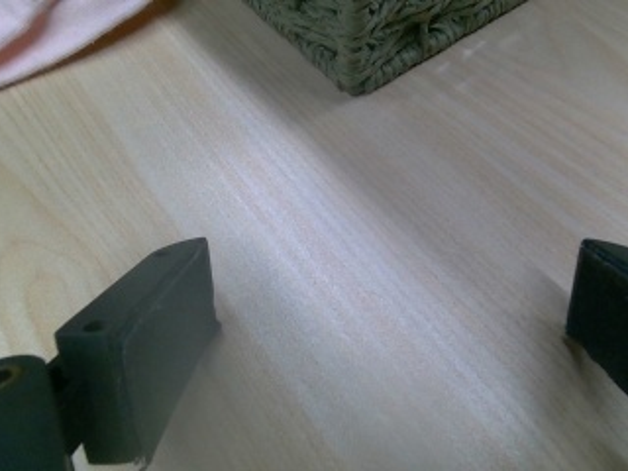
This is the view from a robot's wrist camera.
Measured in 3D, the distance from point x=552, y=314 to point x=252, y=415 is 7.2 cm.
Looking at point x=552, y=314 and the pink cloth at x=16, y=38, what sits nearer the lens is point x=552, y=314.
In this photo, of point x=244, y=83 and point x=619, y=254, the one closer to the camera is point x=619, y=254.
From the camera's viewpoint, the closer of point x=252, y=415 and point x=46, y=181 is point x=252, y=415.
